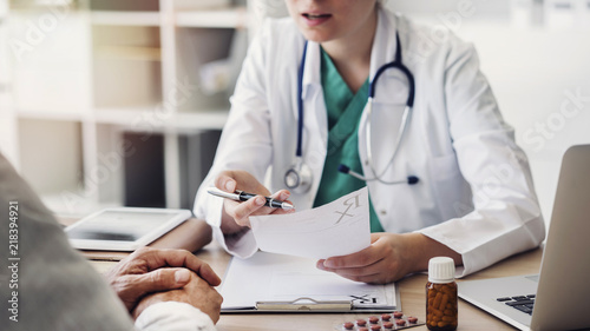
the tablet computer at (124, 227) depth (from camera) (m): 1.6
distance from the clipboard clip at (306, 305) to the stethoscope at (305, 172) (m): 0.5
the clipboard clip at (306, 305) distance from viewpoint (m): 1.3
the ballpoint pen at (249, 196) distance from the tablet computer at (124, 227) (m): 0.2
